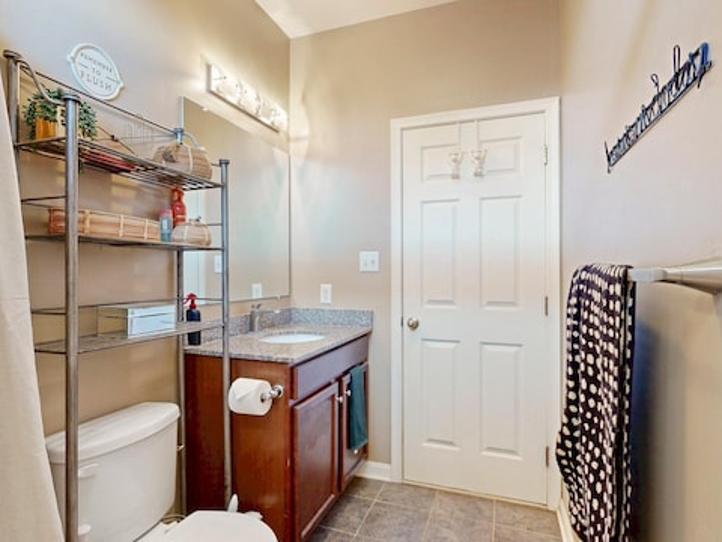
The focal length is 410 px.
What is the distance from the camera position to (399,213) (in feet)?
7.91

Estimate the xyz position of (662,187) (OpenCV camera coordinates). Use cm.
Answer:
(57, -16, 79)

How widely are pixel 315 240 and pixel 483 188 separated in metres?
1.04

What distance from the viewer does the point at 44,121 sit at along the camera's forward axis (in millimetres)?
1133

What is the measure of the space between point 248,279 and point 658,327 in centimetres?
185

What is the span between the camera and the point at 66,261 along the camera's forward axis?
105 centimetres

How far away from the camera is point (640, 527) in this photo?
3.00 ft

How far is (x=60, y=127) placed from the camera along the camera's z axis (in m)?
1.16

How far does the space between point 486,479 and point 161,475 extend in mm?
1683

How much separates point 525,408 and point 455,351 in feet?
1.51

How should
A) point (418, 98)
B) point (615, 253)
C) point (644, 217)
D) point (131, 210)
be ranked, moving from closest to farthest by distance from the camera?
point (644, 217)
point (615, 253)
point (131, 210)
point (418, 98)

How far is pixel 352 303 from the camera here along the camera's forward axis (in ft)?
8.26

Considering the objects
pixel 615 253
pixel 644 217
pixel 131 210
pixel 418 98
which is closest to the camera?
pixel 644 217

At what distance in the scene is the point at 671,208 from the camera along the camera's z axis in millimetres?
755

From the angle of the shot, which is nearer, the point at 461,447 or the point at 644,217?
the point at 644,217

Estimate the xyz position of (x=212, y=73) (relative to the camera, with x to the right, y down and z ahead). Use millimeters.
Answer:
(-698, -931, 1944)

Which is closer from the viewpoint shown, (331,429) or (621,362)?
(621,362)

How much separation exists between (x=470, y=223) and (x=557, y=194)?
1.48 feet

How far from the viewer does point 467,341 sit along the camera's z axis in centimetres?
230

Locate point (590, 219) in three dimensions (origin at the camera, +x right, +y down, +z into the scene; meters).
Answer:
(0.80, -0.18, 1.46)

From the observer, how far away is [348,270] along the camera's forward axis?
2.52 metres

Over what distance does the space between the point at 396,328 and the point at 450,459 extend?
0.78 metres

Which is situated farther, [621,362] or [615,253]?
[615,253]
